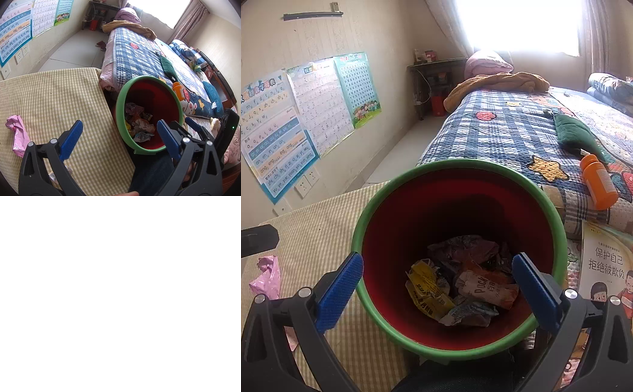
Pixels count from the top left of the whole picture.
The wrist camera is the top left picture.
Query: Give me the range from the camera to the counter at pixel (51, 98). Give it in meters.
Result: 0.256 m
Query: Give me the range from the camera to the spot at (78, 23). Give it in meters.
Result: 1.281 m
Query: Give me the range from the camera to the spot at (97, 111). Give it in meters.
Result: 0.298 m
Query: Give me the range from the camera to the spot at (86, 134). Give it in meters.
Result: 0.246 m
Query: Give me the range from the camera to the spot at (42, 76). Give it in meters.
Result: 0.273 m
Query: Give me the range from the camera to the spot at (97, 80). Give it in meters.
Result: 0.370 m
